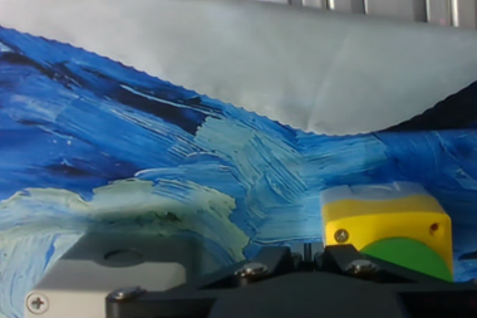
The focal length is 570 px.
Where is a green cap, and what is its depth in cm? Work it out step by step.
Pixel: (402, 252)
Edges: (375, 242), (448, 266)
Size in the image = √((448 - 375)² + (266 - 242)²) = 77 px
Real size ≈ 4.0 cm
Distance from the camera = focal length × real size / size in the image = 570 × 4.0 / 77 = 29.6 cm
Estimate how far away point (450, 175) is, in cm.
37.7
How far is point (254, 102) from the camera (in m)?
0.362
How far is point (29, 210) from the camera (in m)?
0.360
